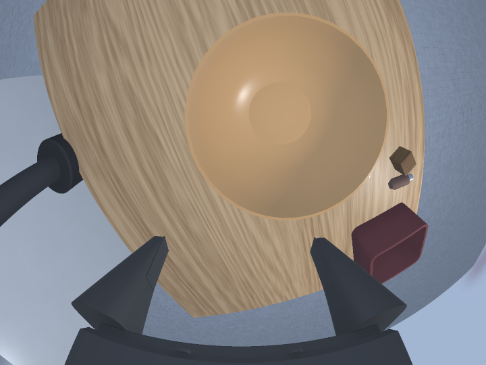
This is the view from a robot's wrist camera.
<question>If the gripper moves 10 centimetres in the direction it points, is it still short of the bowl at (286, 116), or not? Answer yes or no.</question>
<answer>Yes</answer>
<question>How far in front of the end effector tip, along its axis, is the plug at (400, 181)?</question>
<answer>Roughly 13.9 centimetres</answer>
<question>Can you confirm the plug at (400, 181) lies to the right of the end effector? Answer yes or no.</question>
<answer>Yes</answer>
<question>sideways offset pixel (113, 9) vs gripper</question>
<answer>Left 15.7 centimetres</answer>
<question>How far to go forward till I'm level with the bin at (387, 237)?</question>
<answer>Roughly 10.4 centimetres</answer>
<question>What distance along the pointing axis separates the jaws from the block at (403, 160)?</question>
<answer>Roughly 12.9 centimetres</answer>
